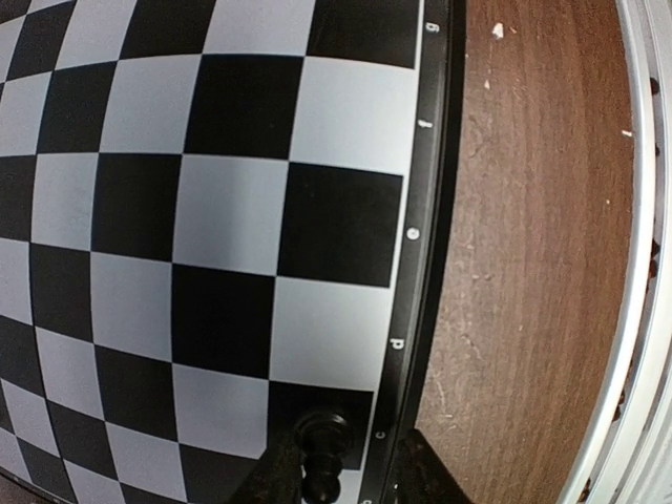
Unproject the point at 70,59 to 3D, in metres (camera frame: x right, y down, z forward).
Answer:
(-0.098, -0.072, 0.085)

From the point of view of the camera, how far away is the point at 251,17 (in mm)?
87

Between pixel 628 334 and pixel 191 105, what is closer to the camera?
pixel 191 105

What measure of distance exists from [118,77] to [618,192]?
18.8 cm

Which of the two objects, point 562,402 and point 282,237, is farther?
point 562,402

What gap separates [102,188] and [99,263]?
0.024 meters

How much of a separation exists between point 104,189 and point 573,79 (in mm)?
173

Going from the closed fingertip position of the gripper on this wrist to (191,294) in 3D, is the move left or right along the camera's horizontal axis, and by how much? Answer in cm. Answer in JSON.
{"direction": "left", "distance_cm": 4.6}

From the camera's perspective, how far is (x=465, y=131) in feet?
0.356

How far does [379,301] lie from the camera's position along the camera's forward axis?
0.098m

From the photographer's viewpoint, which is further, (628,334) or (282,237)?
(628,334)

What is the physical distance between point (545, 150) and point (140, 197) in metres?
0.136

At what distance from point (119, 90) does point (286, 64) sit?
55mm

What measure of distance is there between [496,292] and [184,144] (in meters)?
0.111

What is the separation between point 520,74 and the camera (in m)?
0.106

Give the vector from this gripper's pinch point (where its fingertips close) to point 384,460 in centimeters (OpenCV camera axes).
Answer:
(1.2, 1.3, 1.2)

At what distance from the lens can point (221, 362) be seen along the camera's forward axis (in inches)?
3.89

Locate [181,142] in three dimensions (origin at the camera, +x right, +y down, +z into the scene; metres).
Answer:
(-0.047, -0.035, 0.091)

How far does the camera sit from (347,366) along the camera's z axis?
10.0cm

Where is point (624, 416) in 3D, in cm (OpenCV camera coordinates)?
(13.7, 7.5, 12.5)

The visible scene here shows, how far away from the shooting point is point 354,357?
0.099 m

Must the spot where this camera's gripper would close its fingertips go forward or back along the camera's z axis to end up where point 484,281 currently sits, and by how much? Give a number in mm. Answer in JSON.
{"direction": "forward", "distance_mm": 22}

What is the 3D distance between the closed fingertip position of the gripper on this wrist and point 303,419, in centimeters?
1.5

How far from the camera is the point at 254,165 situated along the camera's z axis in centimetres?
9.2

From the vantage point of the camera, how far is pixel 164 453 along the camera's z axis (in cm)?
10.3
